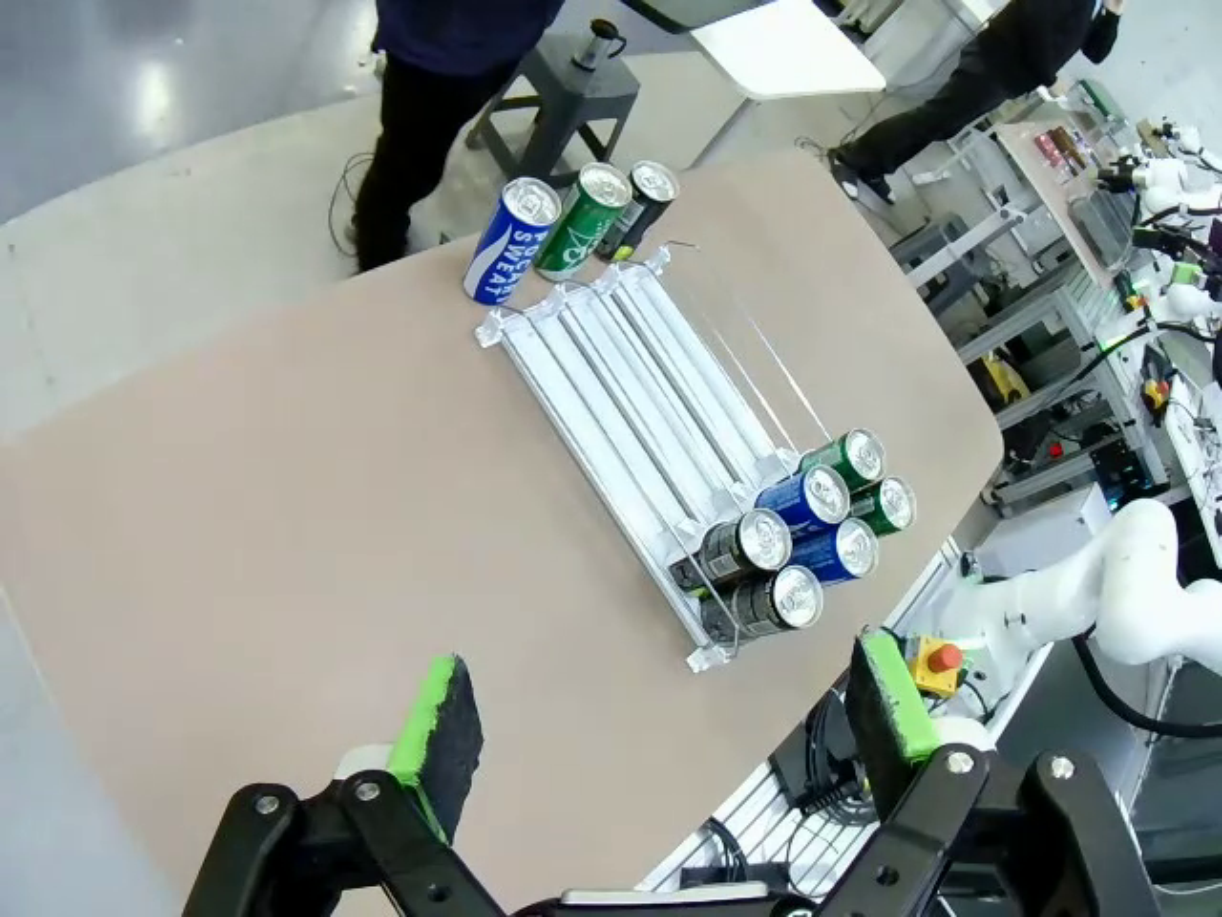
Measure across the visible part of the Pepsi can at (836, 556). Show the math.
Physical span ≈ 4.4 cm
Edges: (826, 531), (845, 579)
Apparent span = √((845 − 826)² + (579 − 531)²) = 52 px
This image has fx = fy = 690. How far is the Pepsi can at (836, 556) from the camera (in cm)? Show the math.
Distance = focal length × physical span ÷ apparent span = 690 × 4.4 ÷ 52 = 58.4 cm
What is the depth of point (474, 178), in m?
1.839
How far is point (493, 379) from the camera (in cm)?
62.8
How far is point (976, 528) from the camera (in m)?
2.272
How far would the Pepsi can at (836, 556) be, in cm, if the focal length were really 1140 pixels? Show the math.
Distance = focal length × physical span ÷ apparent span = 1140 × 4.4 ÷ 52 = 96.5 cm
